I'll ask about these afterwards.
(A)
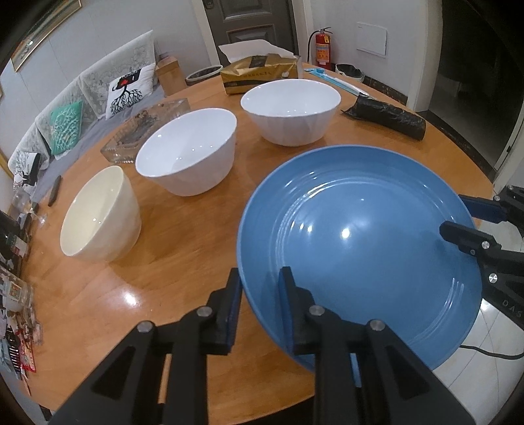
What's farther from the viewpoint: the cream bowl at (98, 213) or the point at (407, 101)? It would be the point at (407, 101).
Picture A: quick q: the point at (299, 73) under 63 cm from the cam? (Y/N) Y
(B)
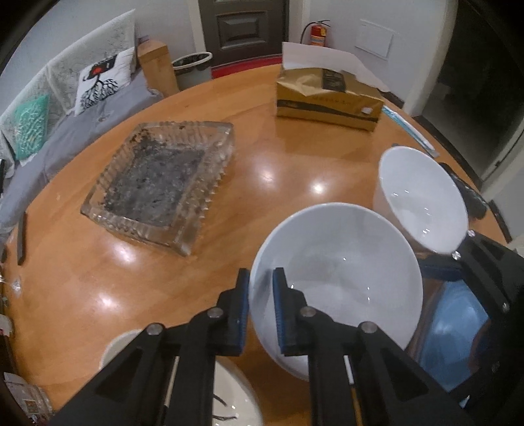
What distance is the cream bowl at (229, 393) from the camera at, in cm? About 11.8 cm.
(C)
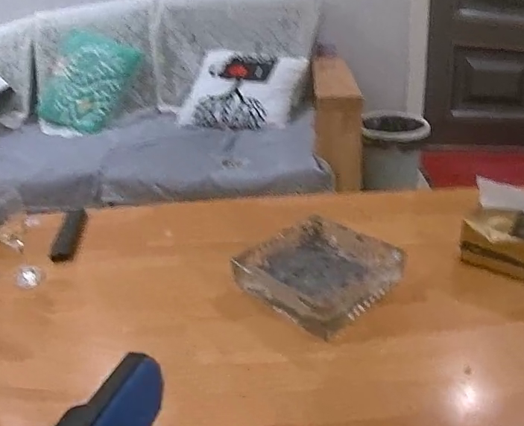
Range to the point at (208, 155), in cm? Roughly 133.0 cm.
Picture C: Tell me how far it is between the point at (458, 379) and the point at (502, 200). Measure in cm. approx 25.3 cm
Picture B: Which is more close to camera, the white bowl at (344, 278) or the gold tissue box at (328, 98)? Closer: the white bowl
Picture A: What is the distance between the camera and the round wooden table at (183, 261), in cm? I'd say 18.1 cm.
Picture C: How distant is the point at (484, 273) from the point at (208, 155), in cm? The distance is about 94.1 cm.
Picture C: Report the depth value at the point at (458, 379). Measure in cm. Approximately 39.1 cm.
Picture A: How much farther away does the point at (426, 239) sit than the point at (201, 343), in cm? My estimate is 7.4 cm.
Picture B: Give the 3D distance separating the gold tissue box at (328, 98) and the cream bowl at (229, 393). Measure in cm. Looks like 34.6 cm.
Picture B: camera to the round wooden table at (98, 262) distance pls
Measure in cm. About 17.9 cm.
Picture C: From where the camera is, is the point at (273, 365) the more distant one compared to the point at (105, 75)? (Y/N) N
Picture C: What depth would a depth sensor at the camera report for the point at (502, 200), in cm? 52.3 cm from the camera.
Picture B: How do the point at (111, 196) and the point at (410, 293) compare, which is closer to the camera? The point at (410, 293) is nearer the lens.
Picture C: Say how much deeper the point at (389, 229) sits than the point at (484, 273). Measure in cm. About 11.9 cm further away.
